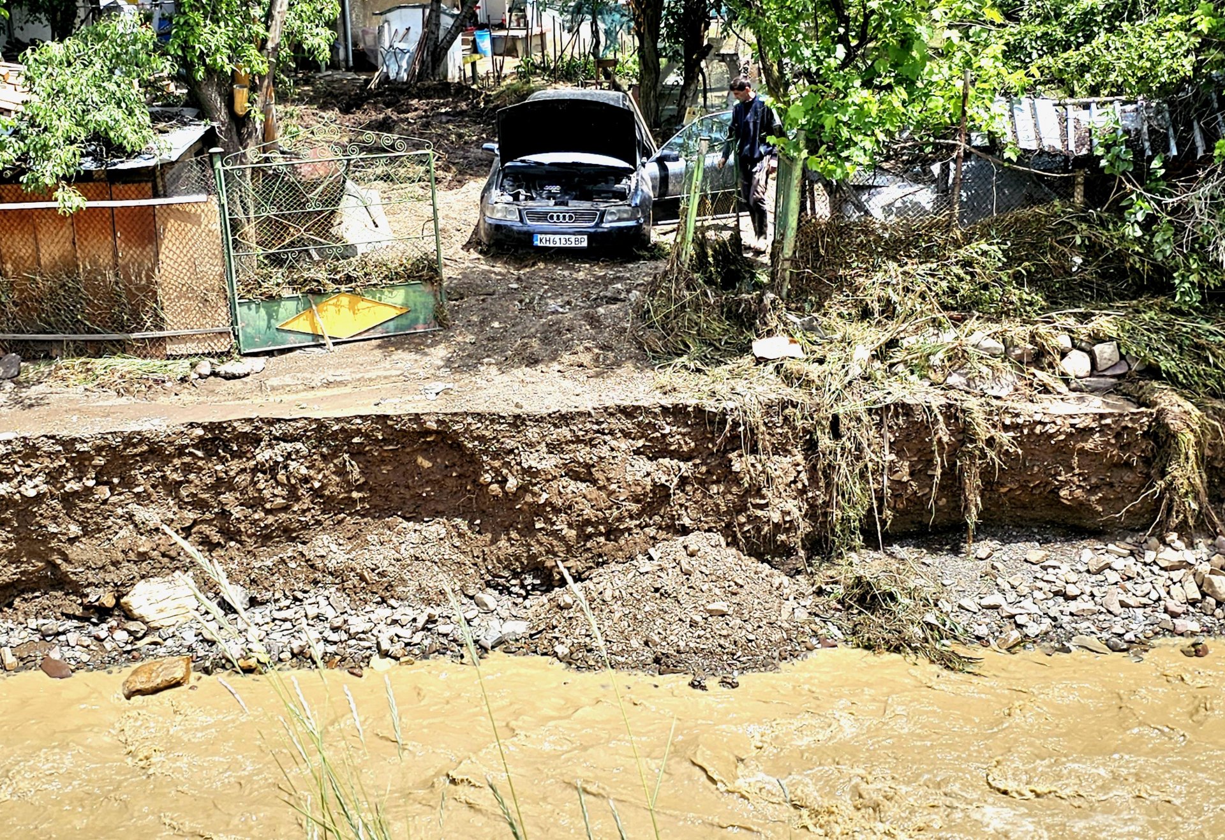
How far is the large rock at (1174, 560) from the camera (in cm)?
797.3
